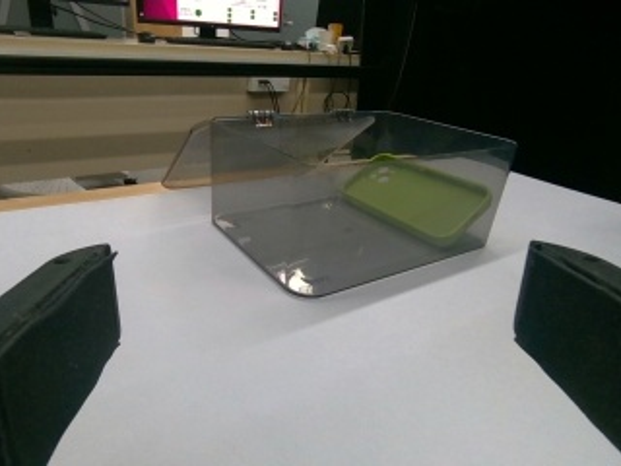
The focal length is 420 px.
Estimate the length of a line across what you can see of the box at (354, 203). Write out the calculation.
True size ≈ 25.7 cm
Edge pixels: (212, 206), (499, 200)
Size in the image = √((499 - 212)² + (206 - 200)²) = 287 px
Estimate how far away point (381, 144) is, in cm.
49.4
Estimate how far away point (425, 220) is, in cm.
33.0
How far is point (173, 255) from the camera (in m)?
0.35
